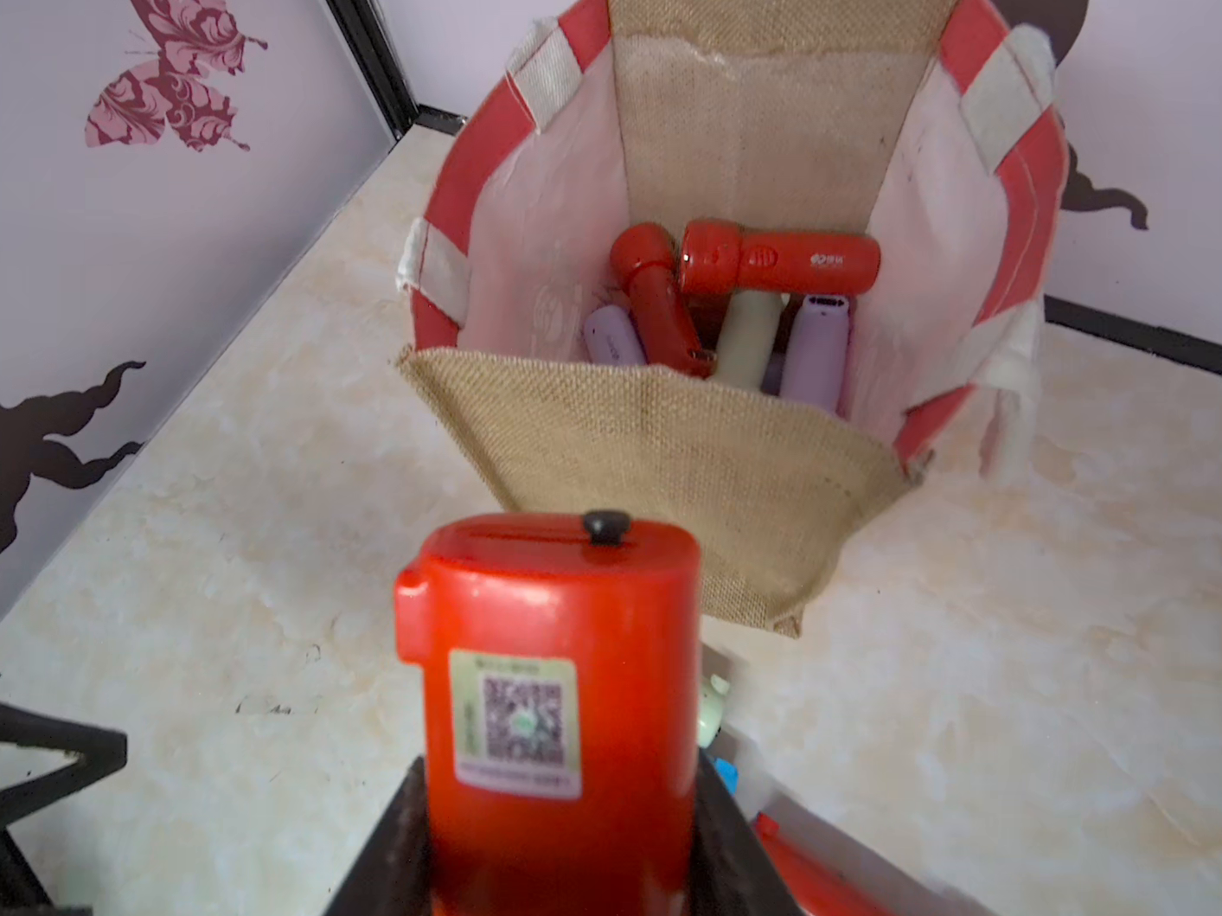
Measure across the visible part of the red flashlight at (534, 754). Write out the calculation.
Physical size ≈ 3.4 cm
Edges: (427, 754), (694, 754)
Size in pixels = 694 - 427 = 267 px
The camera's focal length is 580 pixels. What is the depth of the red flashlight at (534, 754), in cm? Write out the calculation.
Depth = focal length × physical size / size in pixels = 580 × 3.4 / 267 = 7.4 cm
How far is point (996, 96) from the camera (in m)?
0.243
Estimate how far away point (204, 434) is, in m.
0.557
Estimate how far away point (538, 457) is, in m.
0.275
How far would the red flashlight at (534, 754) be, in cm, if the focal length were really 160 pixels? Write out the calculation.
Depth = focal length × physical size / size in pixels = 160 × 3.4 / 267 = 2.0 cm
